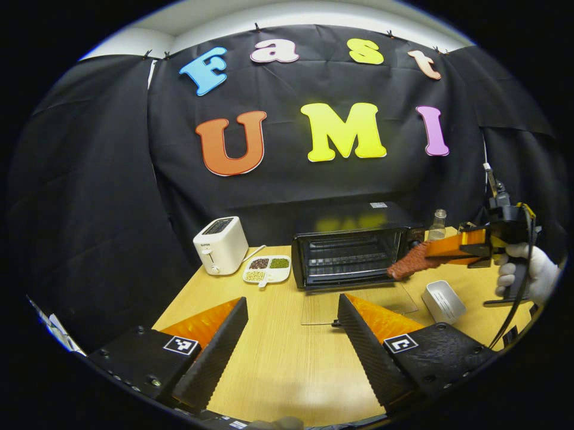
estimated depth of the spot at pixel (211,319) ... 4 inches.
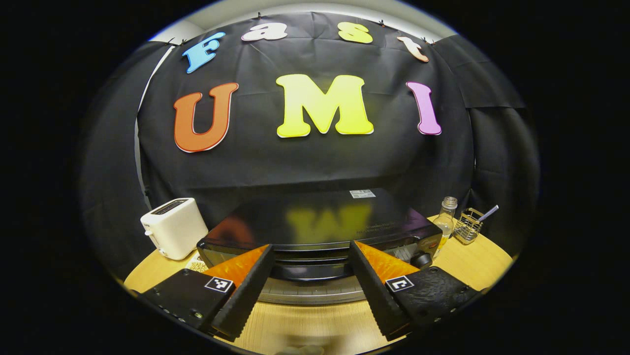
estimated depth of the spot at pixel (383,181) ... 21 inches.
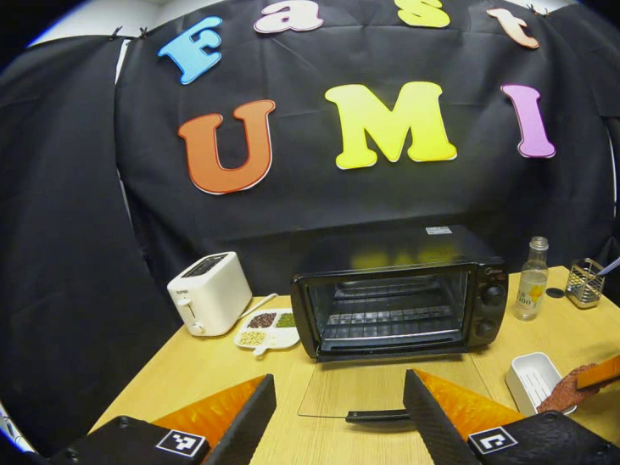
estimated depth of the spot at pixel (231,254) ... 27 inches.
